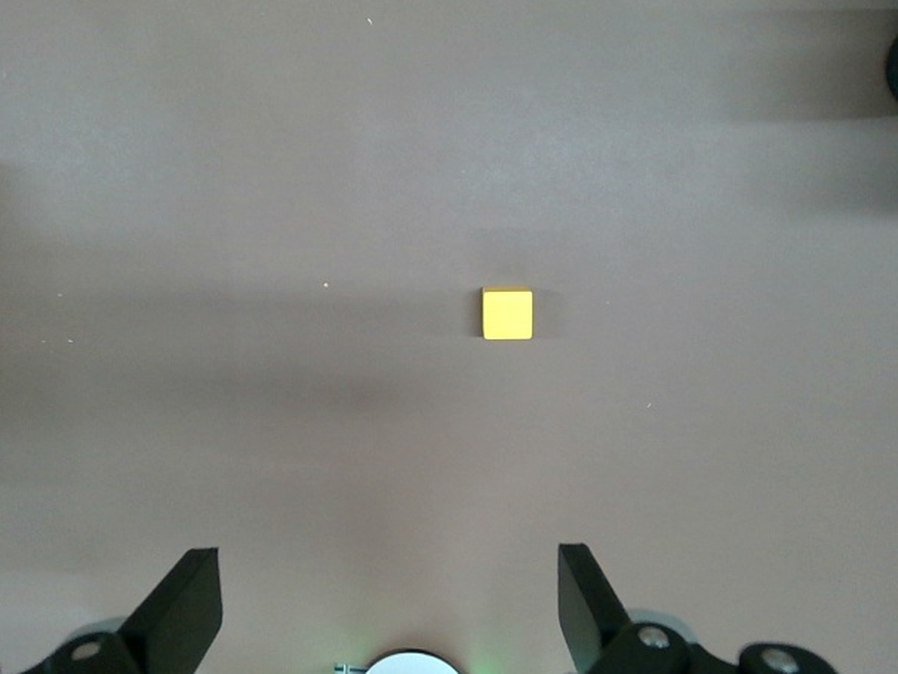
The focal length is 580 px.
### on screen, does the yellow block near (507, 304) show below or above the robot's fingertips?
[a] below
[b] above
b

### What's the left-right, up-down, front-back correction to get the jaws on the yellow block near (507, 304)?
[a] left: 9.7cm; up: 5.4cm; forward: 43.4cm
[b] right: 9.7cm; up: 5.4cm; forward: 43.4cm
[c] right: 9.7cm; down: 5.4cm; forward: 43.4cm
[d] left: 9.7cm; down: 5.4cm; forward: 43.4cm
b

